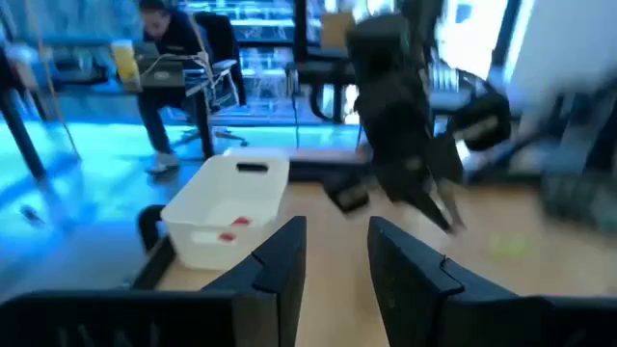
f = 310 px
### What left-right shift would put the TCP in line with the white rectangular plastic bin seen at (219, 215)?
16cm left.

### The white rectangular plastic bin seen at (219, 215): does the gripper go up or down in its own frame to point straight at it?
Down.

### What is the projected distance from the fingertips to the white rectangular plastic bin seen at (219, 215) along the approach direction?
~36cm.

